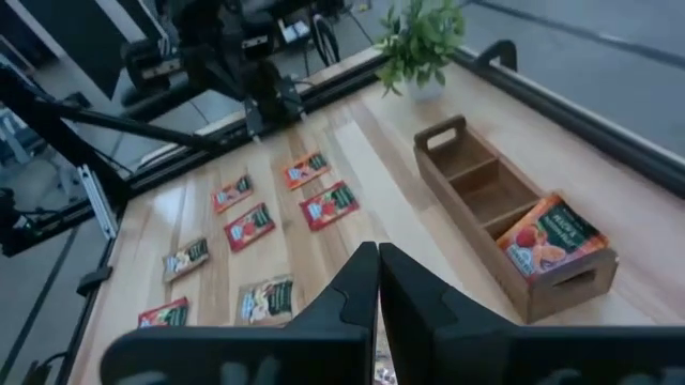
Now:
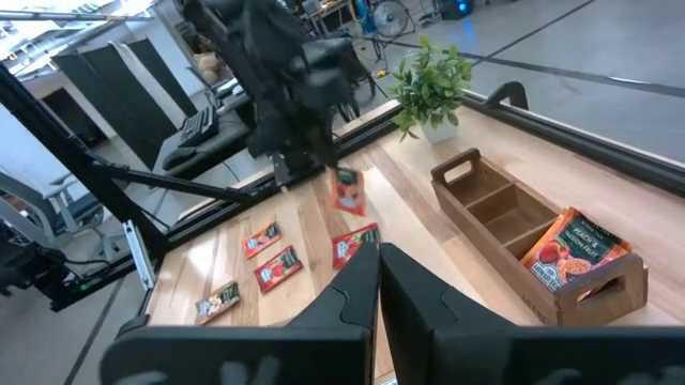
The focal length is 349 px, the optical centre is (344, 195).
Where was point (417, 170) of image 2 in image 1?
[399, 130]
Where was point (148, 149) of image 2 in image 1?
[105, 73]
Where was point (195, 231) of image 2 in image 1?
[160, 178]
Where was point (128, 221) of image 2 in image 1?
[84, 166]
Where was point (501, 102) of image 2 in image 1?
[491, 61]
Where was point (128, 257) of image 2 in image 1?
[86, 203]
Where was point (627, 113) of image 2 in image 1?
[606, 74]
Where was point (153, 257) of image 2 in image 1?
[114, 204]
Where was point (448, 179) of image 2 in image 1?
[431, 145]
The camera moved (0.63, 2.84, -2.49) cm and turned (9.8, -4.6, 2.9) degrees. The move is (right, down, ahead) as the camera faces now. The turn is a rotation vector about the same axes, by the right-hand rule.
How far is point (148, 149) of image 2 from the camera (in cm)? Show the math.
In image 1: (105, 73)
Lens distortion: small
With the camera's turn undone = (105, 73) rotated by (-9.8, 4.6, -2.9) degrees = (148, 151)
Disparity in y = 151 − 149 = 2 px, too small to triangulate
Estimated depth ≈ 411.0 cm
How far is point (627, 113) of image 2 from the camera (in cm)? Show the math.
In image 1: (606, 74)
Lens distortion: small
With the camera's turn undone = (606, 74) rotated by (-9.8, 4.6, -2.9) degrees = (633, 118)
Disparity in x = 633 − 627 = 6 px, too small to triangulate
Estimated depth ≈ 177.4 cm
